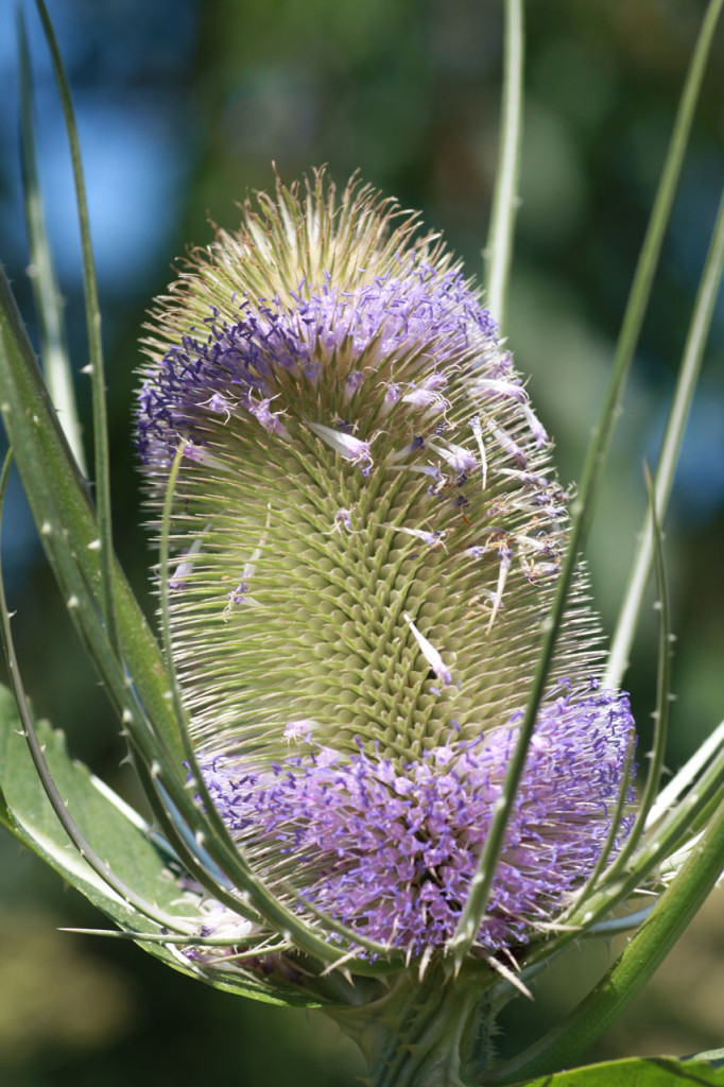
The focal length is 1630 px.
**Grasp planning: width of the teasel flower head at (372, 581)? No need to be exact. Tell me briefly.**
It measures about 0.04m.

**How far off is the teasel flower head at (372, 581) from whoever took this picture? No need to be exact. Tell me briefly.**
0.15m or so.

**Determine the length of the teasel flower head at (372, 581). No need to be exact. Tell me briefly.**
It's 0.07m long.

